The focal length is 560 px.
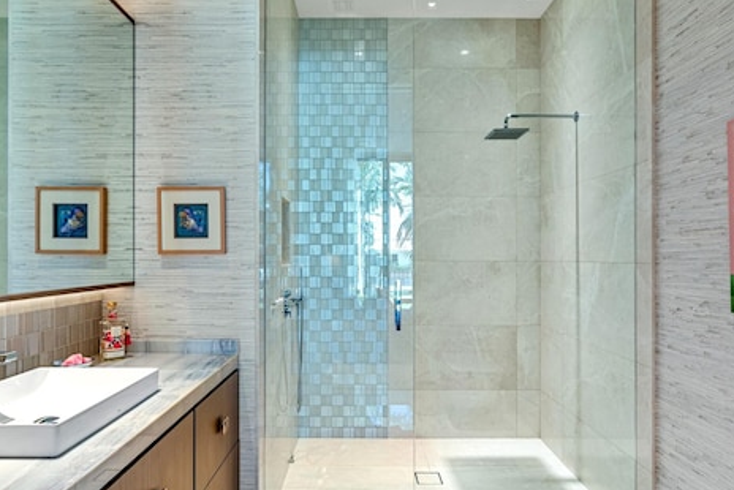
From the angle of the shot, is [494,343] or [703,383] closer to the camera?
[703,383]

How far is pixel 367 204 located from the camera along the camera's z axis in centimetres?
268

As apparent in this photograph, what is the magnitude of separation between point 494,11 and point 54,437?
2.56 meters

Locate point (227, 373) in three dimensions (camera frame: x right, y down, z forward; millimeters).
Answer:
(-553, 509, 2185)

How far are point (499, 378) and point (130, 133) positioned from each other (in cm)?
204

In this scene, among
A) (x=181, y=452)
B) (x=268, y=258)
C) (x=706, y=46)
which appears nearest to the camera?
(x=181, y=452)

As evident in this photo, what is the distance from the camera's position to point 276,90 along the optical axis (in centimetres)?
259

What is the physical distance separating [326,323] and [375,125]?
3.18ft

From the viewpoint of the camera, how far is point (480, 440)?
274cm

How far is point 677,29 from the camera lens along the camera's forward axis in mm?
2283

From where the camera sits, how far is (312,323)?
2.69 meters

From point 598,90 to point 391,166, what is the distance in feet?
3.39

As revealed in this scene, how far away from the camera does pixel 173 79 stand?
2.40 metres

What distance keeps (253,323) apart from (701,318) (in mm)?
1730

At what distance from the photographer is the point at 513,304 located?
2754 mm

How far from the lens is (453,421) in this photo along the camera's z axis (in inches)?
108

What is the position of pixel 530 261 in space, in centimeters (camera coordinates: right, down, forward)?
(78, 8, 276)

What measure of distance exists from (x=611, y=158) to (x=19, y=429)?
255 centimetres

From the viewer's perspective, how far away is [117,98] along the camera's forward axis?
89.2 inches

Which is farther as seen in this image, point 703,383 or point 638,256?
point 638,256

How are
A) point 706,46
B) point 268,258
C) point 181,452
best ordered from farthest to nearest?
1. point 268,258
2. point 706,46
3. point 181,452

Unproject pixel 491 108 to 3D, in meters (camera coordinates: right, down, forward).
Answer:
(0.59, -0.65, 2.75)
